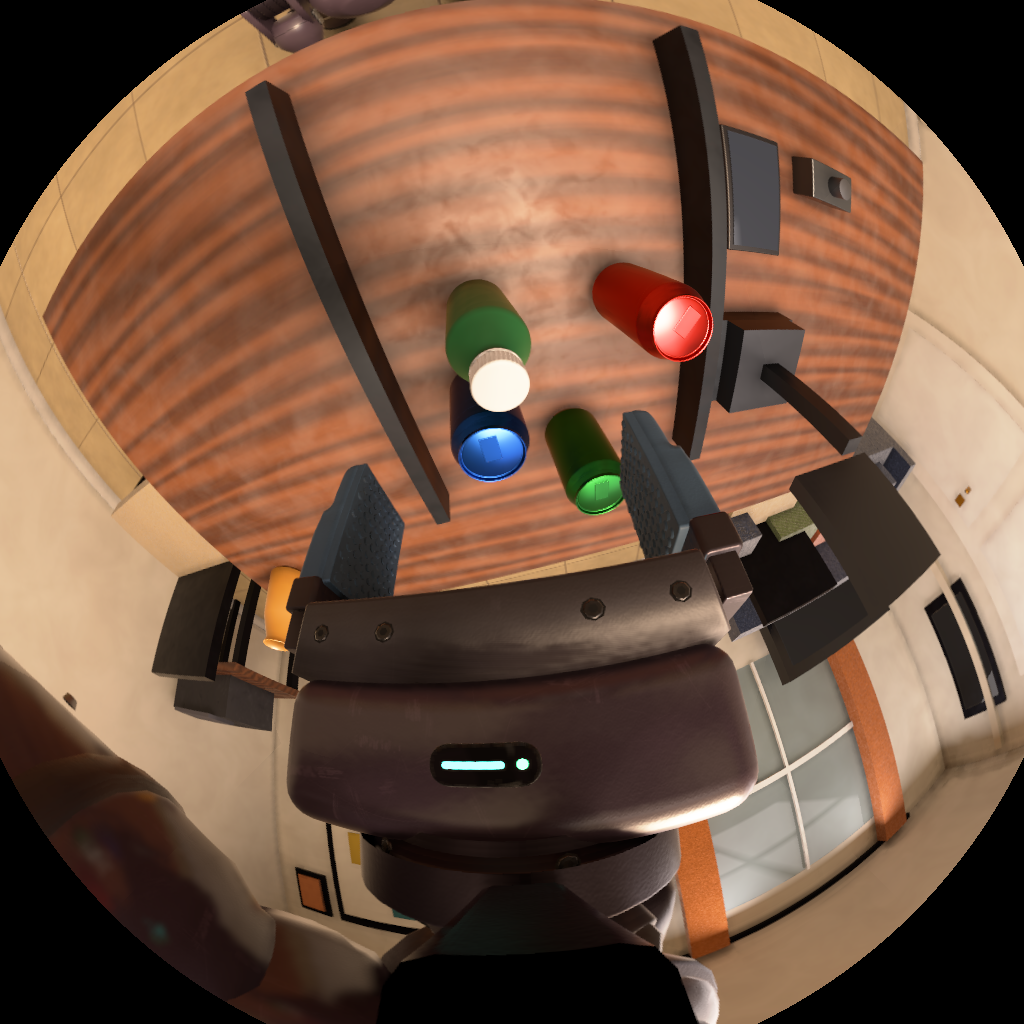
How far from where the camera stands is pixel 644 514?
10.8cm

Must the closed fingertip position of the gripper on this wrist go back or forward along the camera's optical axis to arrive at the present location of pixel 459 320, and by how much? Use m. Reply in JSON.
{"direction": "forward", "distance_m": 0.052}

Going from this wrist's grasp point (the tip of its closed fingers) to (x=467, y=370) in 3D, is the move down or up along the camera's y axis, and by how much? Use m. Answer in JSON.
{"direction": "up", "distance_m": 0.068}

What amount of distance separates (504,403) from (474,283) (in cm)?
15.6

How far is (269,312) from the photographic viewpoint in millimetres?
234

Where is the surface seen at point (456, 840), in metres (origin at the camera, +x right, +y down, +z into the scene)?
(-0.009, 0.052, 0.036)

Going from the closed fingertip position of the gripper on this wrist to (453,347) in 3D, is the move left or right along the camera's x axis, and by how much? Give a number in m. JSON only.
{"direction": "left", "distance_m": 0.030}

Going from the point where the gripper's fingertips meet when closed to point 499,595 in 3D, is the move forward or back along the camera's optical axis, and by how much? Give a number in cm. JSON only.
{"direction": "back", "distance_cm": 6.3}

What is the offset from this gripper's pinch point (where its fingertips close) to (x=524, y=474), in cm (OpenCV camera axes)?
(2.2, -3.5, 32.3)

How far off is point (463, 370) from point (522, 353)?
0.037 m

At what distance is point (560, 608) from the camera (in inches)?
2.48

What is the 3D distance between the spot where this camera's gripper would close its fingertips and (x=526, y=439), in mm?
148

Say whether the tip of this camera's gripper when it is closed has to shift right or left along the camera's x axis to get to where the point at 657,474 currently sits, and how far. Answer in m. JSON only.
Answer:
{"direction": "right", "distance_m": 0.046}

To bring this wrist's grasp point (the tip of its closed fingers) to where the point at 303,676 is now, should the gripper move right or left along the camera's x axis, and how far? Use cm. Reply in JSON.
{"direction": "left", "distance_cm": 4.3}

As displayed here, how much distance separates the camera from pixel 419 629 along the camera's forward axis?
2.57 inches

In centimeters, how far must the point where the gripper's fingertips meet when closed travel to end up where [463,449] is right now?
14.0

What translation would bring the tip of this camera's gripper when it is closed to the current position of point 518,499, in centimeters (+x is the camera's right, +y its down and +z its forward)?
(1.4, -0.3, 35.7)

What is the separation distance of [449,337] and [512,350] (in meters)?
0.043

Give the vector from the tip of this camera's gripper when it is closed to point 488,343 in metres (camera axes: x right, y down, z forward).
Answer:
(-0.008, -0.078, 0.042)

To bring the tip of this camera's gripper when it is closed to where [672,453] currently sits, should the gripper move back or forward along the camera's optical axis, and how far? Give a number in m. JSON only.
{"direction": "back", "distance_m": 0.038}
